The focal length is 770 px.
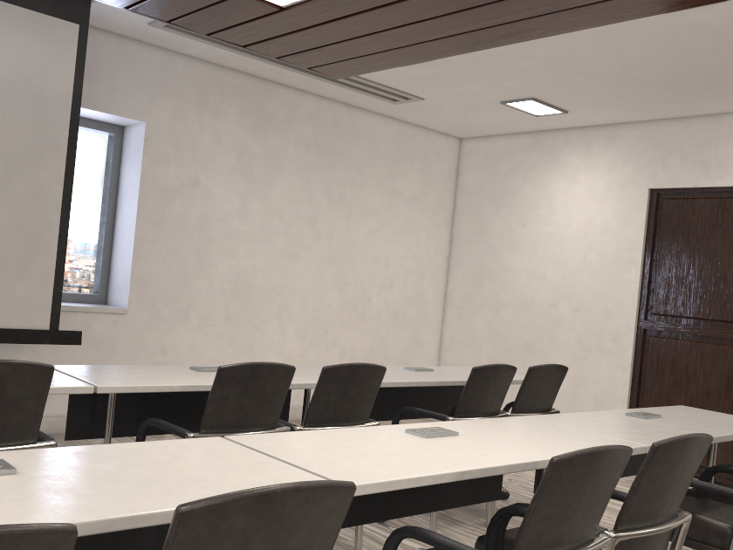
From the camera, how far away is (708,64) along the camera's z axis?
16.7 feet

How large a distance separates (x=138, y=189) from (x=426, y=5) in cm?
331

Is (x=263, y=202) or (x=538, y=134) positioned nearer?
(x=263, y=202)

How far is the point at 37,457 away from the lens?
1874 millimetres

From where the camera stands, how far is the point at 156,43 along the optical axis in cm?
579

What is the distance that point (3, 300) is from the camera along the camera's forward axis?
15.2 feet

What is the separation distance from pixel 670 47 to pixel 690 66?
1.41ft

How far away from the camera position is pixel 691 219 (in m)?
6.43

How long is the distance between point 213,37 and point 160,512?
2.96 metres

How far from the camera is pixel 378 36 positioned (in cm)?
369

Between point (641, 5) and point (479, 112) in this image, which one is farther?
point (479, 112)

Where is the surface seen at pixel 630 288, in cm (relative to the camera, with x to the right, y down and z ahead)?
(228, 12, 673)

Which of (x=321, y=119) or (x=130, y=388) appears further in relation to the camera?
(x=321, y=119)

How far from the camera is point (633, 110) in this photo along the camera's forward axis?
21.1 ft

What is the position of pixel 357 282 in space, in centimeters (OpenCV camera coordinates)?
(-9, 7, 740)

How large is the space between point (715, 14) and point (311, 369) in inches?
116

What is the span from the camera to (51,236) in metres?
4.79

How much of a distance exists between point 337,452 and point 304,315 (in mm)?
4741

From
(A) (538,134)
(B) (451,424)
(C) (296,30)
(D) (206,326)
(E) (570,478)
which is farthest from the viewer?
(A) (538,134)

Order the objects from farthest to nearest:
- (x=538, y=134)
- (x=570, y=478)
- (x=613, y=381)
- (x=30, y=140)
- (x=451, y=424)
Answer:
(x=538, y=134) → (x=613, y=381) → (x=30, y=140) → (x=451, y=424) → (x=570, y=478)

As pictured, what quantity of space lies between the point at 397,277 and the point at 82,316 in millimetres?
3230

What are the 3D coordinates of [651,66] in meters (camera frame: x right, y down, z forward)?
(1.91, -1.40, 5.25)

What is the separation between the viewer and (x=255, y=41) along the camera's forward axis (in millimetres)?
3969
